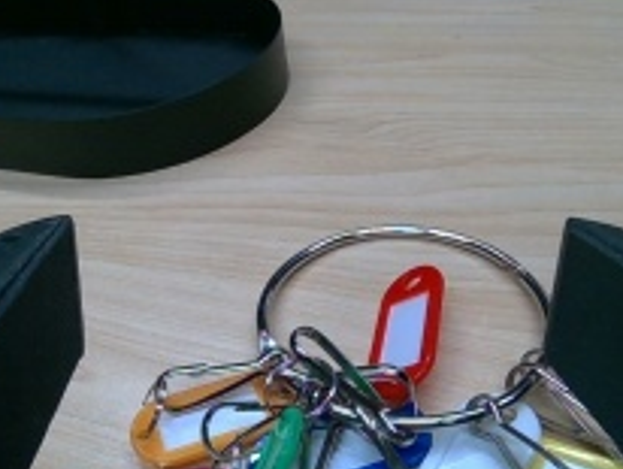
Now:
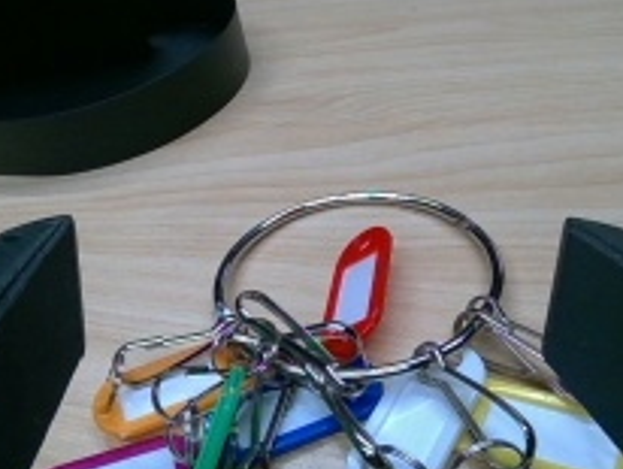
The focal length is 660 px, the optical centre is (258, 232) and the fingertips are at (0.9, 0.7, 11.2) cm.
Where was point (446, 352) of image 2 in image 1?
[501, 406]
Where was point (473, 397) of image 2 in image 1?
[529, 456]
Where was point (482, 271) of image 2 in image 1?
[534, 320]
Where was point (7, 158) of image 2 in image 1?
[37, 156]
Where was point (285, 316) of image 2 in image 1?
[339, 356]
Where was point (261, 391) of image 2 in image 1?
[309, 431]
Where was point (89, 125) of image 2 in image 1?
[128, 131]
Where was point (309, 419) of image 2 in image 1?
[357, 463]
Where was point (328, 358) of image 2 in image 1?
[378, 401]
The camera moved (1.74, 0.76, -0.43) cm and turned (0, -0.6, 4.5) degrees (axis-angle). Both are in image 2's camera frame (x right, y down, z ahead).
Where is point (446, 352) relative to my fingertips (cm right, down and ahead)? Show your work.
Same point in image 1: (501, 406)
Lens distortion: small
Corrected for the turn = (501, 406) rotated by (0, 0.6, -4.5) degrees = (522, 387)
Shift in x = 522 - 446 = 76 px
Pixels from centre = 522 - 258 = 264 px
Depth = (focal length * move right - pixels from centre * move ahead) / shift = (660 * 1.74 - 264 * (-0.43)) / 76 = (1148.4 - (-113.52)) / 76 = 1261.92 / 76 = 16.6 cm
Right of the camera = (x - centre x) * depth / focal length = (446 - 258) * 16.6 / 660 = 4.7 cm
Down from the camera = (y - centre y) * depth / focal length = (352 - 232) * 16.6 / 660 = 3.0 cm
From the fingertips = (right, down, depth) - fingertips = (4.7, 3.0, 16.6) - (0.9, 0.7, 11.2) = (3.8, 2.3, 5.4) cm
Between the fingers? no
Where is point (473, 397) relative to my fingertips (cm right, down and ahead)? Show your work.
Same point in image 1: (529, 456)
Lens distortion: small
Corrected for the turn = (529, 456) rotated by (0, 0.6, -4.5) degrees = (554, 435)
Shift in x = 554 - 473 = 81 px
Pixels from centre = 554 - 258 = 296 px
Depth = (focal length * move right - pixels from centre * move ahead) / shift = (660 * 1.74 - 296 * (-0.43)) / 81 = (1148.4 - (-127.28)) / 81 = 1275.68 / 81 = 15.7 cm
Right of the camera = (x - centre x) * depth / focal length = (473 - 258) * 15.7 / 660 = 5.1 cm
Down from the camera = (y - centre y) * depth / focal length = (397 - 232) * 15.7 / 660 = 3.9 cm
From the fingertips = (right, down, depth) - fingertips = (5.1, 3.9, 15.7) - (0.9, 0.7, 11.2) = (4.2, 3.2, 4.5) cm
Between the fingers? no
